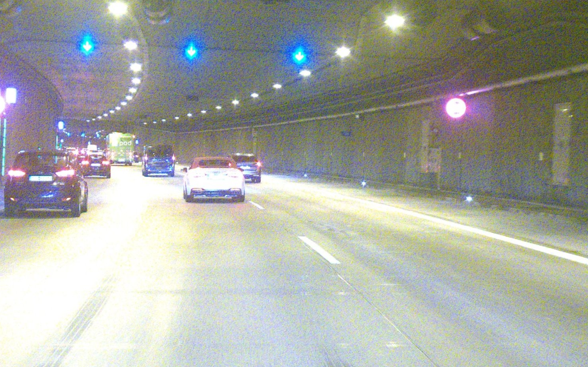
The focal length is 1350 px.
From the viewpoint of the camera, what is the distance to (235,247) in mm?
21542

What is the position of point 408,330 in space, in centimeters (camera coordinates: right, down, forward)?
(98, 126, 1171)

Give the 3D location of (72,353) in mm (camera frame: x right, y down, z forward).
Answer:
(-1676, 1278, 10245)

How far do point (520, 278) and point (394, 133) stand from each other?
45.7 meters

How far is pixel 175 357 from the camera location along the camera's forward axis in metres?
10.0

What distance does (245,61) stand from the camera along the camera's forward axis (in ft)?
169

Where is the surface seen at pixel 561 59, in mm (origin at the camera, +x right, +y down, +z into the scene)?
(7102, -3290, 36124)

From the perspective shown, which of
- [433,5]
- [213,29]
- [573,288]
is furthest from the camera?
[213,29]

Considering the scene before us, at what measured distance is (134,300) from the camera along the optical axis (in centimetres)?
1386

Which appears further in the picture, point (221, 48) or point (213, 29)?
point (221, 48)

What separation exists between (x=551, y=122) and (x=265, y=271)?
20.8 meters

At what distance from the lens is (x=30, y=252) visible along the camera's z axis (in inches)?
787

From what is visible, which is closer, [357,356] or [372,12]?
[357,356]

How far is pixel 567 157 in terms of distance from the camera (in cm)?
3504

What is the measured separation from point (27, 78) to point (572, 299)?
4182 cm

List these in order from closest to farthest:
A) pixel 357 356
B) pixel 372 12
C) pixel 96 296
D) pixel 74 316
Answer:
pixel 357 356 → pixel 74 316 → pixel 96 296 → pixel 372 12

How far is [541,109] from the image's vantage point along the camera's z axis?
37.9m

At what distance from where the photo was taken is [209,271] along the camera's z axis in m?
17.3

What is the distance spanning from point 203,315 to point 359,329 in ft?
5.40

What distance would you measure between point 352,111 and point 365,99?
651cm

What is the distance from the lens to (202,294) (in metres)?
14.5

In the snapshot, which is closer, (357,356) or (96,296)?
(357,356)

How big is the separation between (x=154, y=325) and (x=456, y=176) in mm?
37824
